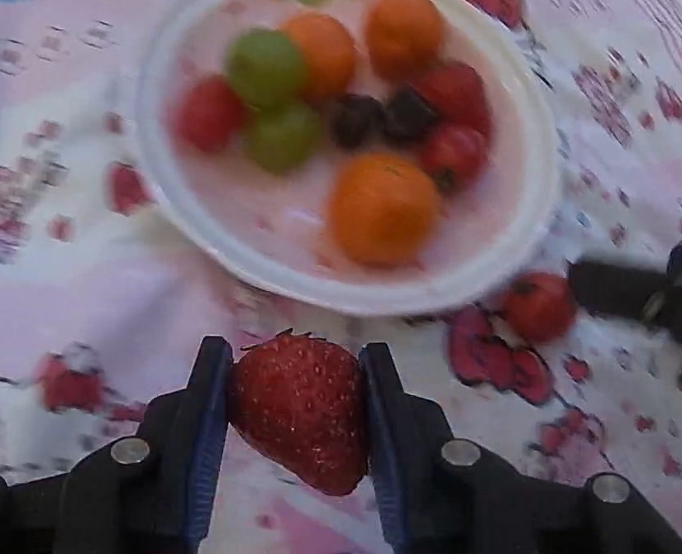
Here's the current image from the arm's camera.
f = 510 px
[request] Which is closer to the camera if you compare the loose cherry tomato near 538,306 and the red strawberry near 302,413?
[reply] The red strawberry
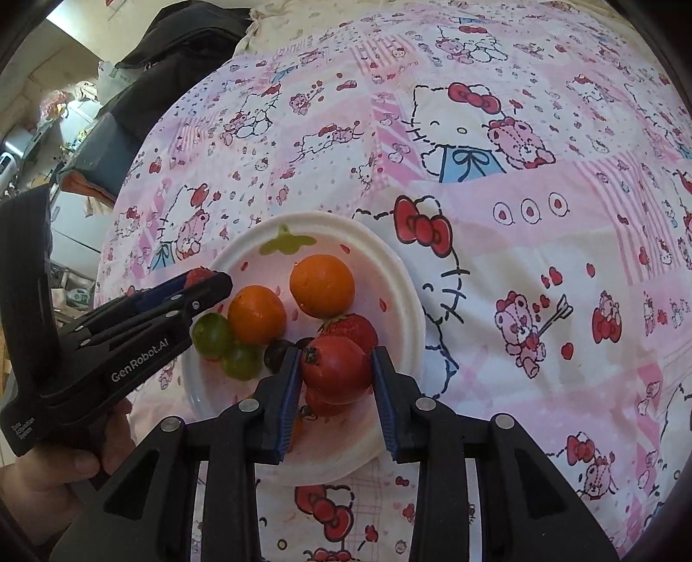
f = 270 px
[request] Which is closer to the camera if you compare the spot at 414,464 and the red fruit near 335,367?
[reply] The red fruit near 335,367
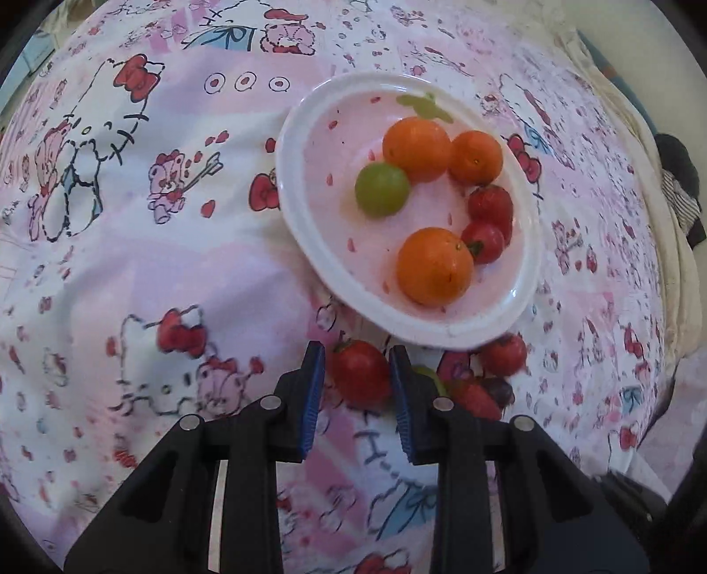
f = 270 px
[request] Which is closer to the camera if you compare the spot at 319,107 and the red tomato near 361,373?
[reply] The red tomato near 361,373
